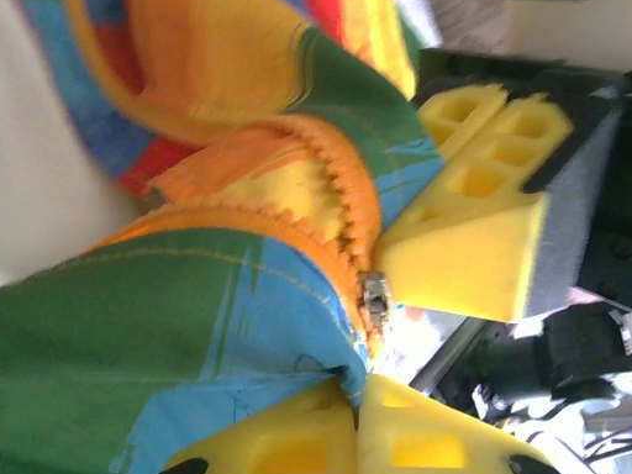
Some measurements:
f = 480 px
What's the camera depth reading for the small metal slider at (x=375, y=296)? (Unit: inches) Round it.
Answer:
It's roughly 4 inches from the lens.
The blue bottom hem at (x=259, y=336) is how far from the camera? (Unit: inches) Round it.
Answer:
It's about 3 inches away.
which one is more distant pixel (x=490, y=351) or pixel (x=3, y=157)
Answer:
My answer is pixel (x=490, y=351).
